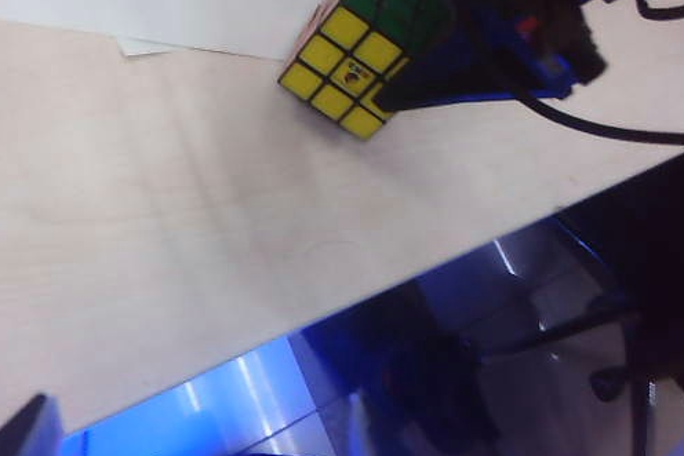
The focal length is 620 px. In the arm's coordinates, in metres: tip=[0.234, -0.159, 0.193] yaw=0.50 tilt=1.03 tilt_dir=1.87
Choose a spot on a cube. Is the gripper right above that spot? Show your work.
Cube: pixel (339, 64)
Where the gripper would land: (87, 452)
Gap right in the picture ~ 0.091 m
Gap up in the picture ~ 0.175 m
Picture right, in the arm's axes = (cos(yaw), sin(yaw)) = (cos(0.50), sin(0.50)) = (0.878, 0.479)
Picture up, in the arm's axes = (-sin(yaw), cos(yaw)) = (-0.479, 0.878)
Move = gap right * picture right + gap up * picture up = 0.091 * (0.878, 0.479) + 0.175 * (-0.479, 0.878) = (-0.004, 0.197) m
New position = tip + move = (0.234, -0.159) + (-0.004, 0.197) = (0.230, 0.038) m
Length of the move = sqrt((-0.004)**2 + 0.197**2) = 0.197 m
Lined up (within 0.02 m)? 0.197 >= 0.02, so no
